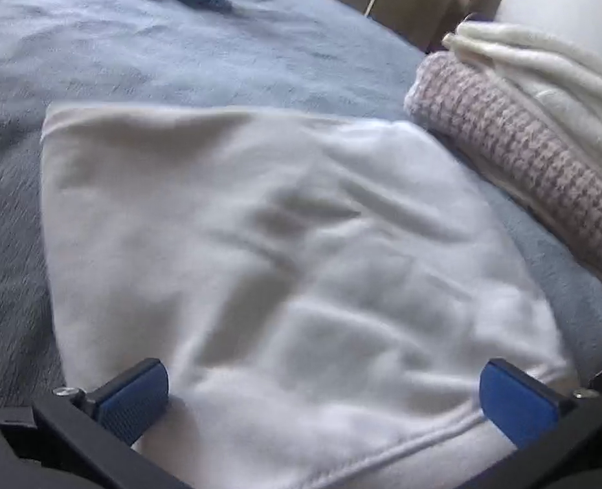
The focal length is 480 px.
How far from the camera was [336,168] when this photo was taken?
271 millimetres

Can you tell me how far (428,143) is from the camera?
33.7cm

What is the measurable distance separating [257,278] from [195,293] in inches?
1.10

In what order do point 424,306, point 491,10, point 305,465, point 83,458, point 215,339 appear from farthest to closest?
point 491,10, point 424,306, point 215,339, point 305,465, point 83,458

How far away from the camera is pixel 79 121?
0.747 ft

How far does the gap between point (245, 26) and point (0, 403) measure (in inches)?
23.41

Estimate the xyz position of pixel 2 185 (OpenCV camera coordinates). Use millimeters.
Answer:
(-157, -31, 218)

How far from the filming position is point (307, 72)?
53.0cm

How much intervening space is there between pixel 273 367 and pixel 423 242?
0.393ft

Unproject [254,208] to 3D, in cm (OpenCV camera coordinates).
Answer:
(-2.2, -1.7, 22.8)

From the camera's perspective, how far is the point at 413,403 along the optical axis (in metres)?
0.169

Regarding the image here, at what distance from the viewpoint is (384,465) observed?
145 mm

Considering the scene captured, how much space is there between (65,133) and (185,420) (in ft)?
0.521

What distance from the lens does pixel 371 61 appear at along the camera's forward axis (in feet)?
2.272

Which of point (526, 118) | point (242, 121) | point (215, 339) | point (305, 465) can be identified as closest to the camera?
point (305, 465)

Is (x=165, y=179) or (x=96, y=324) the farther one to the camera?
(x=165, y=179)

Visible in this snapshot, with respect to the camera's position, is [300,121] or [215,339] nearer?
[215,339]

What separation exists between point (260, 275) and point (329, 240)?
0.044 metres

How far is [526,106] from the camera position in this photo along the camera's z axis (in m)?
0.411

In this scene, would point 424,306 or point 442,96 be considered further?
point 442,96

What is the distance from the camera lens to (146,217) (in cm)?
20.5

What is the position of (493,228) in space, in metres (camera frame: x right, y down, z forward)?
(0.116, -0.010, 0.276)

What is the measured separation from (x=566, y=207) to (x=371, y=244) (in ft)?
0.825
